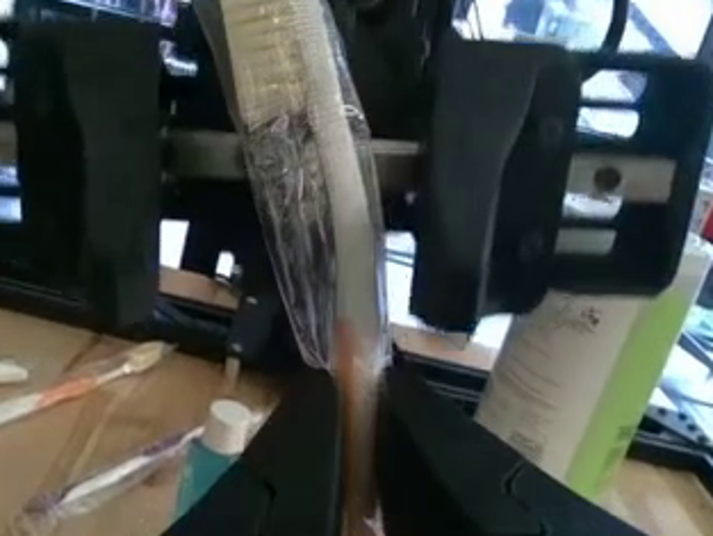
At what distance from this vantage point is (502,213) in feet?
0.50

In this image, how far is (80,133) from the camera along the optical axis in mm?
132

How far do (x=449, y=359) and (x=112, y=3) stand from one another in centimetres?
330.0

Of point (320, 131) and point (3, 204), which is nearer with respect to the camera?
point (320, 131)

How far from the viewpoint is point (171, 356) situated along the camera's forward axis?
600mm

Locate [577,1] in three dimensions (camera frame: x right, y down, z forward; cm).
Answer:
(101.6, -123.5, 348.6)

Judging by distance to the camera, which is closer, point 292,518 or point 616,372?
point 292,518

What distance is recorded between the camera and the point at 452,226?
0.417 ft

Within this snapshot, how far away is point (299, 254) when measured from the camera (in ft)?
0.35

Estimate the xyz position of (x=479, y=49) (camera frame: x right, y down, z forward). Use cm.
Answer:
(2.4, -4.4, 14.9)

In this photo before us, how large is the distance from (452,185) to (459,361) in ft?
1.99

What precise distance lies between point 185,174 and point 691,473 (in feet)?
2.09

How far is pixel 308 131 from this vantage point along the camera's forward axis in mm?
107

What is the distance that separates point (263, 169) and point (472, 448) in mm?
52

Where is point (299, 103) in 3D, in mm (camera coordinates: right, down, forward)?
(-8, -24, 107)

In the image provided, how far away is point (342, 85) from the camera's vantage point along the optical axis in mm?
109

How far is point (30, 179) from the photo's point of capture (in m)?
0.15

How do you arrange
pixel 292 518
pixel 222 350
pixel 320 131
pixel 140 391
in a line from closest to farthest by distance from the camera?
pixel 292 518, pixel 320 131, pixel 140 391, pixel 222 350

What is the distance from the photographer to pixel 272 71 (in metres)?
0.11

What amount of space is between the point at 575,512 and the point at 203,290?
675 mm

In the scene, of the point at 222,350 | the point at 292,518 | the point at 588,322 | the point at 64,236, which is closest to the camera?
the point at 292,518

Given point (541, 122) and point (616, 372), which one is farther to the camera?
point (616, 372)

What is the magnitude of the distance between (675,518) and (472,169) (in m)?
0.55
